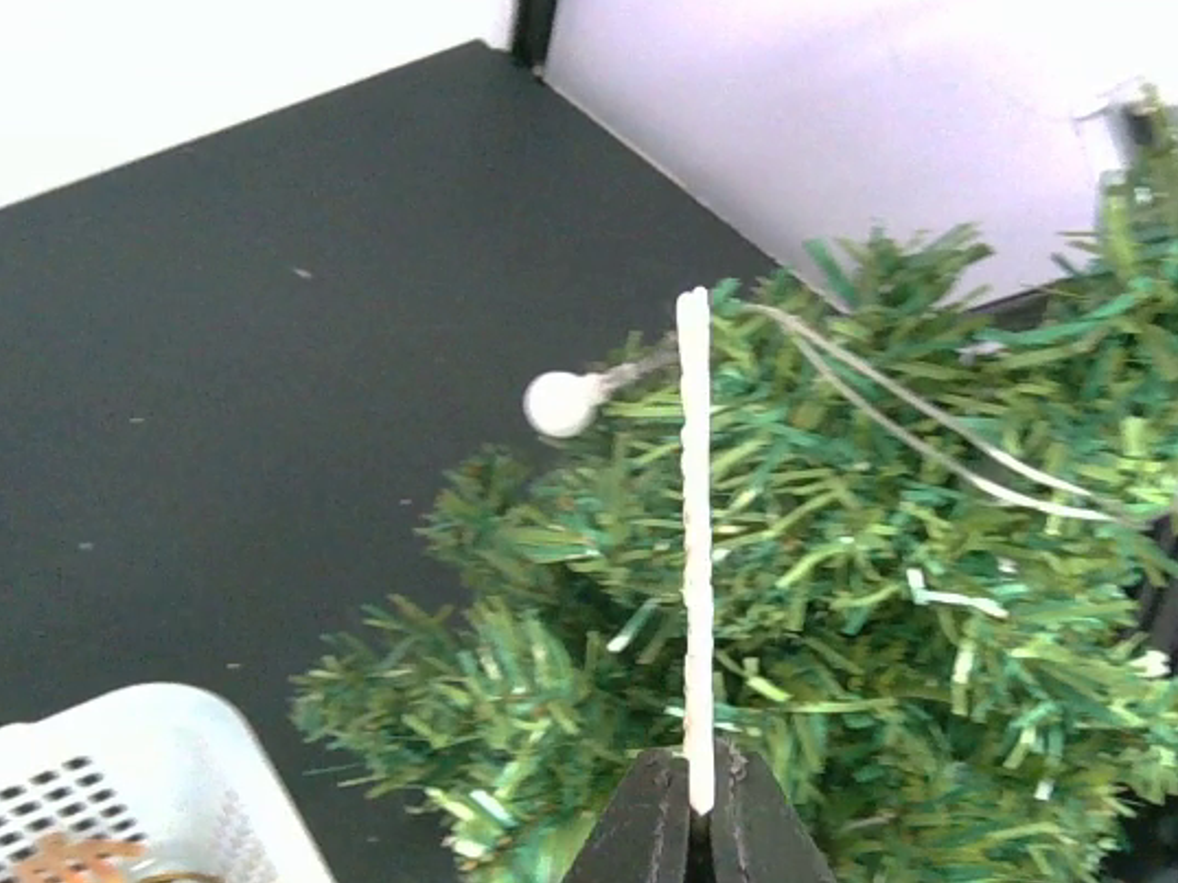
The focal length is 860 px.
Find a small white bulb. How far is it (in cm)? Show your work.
Position in the image: (561, 402)
Endpoints: (564, 373), (564, 437)
Apparent size = 437 - 373 = 64 px
Actual size ≈ 1.5 cm
Distance = focal length * actual size / apparent size = 860 * 1.5 / 64 = 20.2 cm
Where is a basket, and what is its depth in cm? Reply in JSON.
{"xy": [158, 767], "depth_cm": 33.8}
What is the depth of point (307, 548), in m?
0.483
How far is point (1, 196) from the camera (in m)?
0.528
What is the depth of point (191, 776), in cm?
34.1
